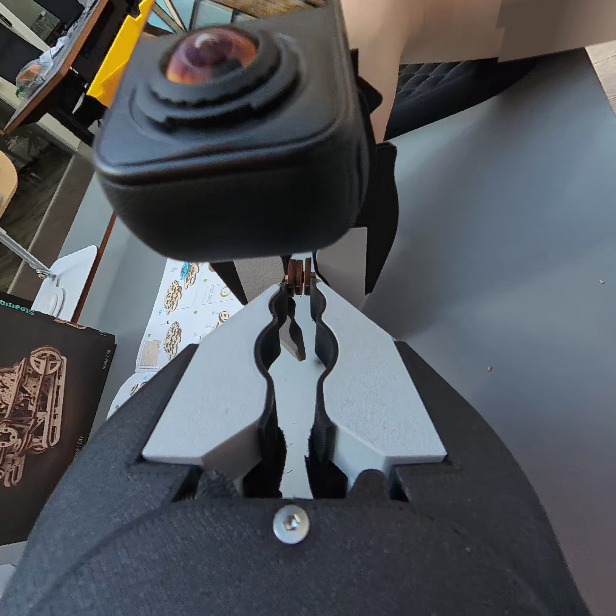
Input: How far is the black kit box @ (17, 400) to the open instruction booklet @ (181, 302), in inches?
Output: Just about 6.5 inches.
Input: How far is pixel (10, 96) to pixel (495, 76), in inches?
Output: Just about 212.1 inches.
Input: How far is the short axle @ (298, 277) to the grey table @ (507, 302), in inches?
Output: Just about 4.8 inches.
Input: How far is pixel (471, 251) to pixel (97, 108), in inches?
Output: Just about 124.4 inches.
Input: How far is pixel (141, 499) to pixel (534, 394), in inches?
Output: Just about 6.9 inches.
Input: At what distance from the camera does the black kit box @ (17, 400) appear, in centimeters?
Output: Roughly 26.7 centimeters.
